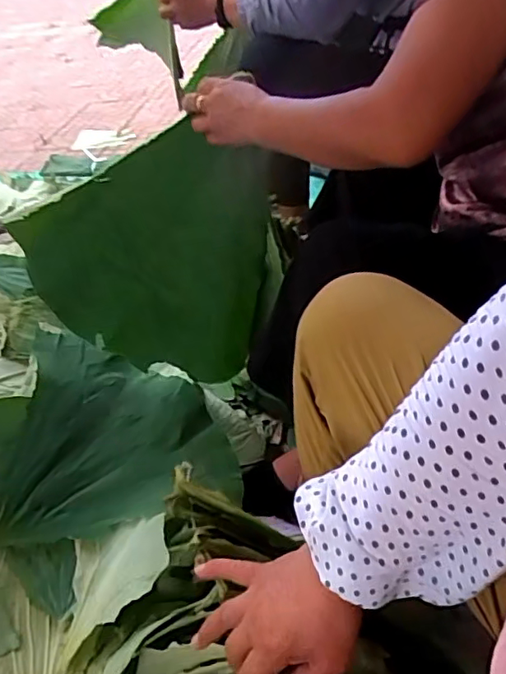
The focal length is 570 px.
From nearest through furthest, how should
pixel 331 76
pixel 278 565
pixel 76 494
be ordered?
1. pixel 278 565
2. pixel 76 494
3. pixel 331 76

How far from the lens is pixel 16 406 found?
2.781ft

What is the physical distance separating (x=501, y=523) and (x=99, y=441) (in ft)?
2.177

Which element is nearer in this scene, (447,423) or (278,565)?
(447,423)

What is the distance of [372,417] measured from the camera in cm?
49.7

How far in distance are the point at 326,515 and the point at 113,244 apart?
1.933 ft

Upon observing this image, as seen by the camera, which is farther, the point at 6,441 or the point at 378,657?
the point at 6,441

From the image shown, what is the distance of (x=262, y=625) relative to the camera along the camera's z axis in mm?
444

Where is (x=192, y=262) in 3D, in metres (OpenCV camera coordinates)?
(-0.096, -0.118, 0.916)

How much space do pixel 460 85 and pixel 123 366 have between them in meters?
0.678

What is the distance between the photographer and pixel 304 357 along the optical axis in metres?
0.536

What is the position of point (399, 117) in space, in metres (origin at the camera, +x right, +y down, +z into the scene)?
(0.155, -0.231, 0.610)

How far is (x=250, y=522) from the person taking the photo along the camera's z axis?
0.589 meters

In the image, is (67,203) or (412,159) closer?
(412,159)

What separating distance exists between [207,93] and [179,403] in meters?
0.479

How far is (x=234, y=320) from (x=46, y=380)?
323 mm

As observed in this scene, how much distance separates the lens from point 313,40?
45.85 inches

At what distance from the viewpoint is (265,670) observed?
432 millimetres

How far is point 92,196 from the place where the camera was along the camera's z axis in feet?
2.772

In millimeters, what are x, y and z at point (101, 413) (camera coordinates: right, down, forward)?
(-243, 125, 907)

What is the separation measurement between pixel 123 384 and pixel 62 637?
1.318 feet

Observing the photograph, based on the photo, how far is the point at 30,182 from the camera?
2254 mm

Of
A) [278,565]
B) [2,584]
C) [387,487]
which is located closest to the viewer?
[387,487]
